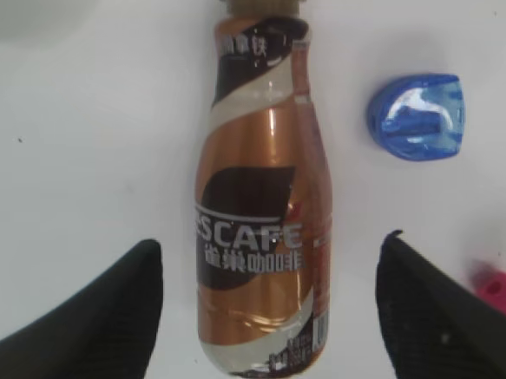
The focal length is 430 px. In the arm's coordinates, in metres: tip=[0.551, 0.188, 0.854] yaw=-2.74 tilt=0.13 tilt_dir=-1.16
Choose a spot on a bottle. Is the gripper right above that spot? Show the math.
Bottle: at (263, 192)
Where the gripper would land: (269, 222)
Offset right in the image ~ -0.003 m
Offset up in the image ~ 0.011 m
Image right, in the arm's axes = (cos(yaw), sin(yaw)) = (cos(-2.74), sin(-2.74)) = (-0.920, -0.391)
Image up, in the arm's axes = (-sin(yaw), cos(yaw)) = (0.391, -0.920)
Move = offset right * image right + offset up * image up = -0.003 * (-0.920, -0.391) + 0.011 * (0.391, -0.920) = (0.007, -0.009) m
Target = tip + move = (0.551, 0.188) + (0.007, -0.009) = (0.558, 0.179) m
Length of the move = sqrt(0.007**2 + (-0.009)**2) = 0.011 m
Lined up (within 0.02 m)? 0.011 < 0.02, so yes
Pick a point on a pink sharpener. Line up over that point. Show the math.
Pink sharpener: at (502, 291)
Where the gripper would land: (269, 222)
Offset right in the image ~ 0.108 m
Offset up in the image ~ -0.049 m
Image right, in the arm's axes = (cos(yaw), sin(yaw)) = (cos(-2.74), sin(-2.74)) = (-0.920, -0.391)
Image up, in the arm's axes = (-sin(yaw), cos(yaw)) = (0.391, -0.920)
Move = offset right * image right + offset up * image up = 0.108 * (-0.920, -0.391) + (-0.049) * (0.391, -0.920) = (-0.119, 0.003) m
Target = tip + move = (0.551, 0.188) + (-0.119, 0.003) = (0.432, 0.191) m
Length of the move = sqrt((-0.119)**2 + 0.003**2) = 0.119 m
Lined up before the move (within 0.02 m)? 0.119 >= 0.02, so no
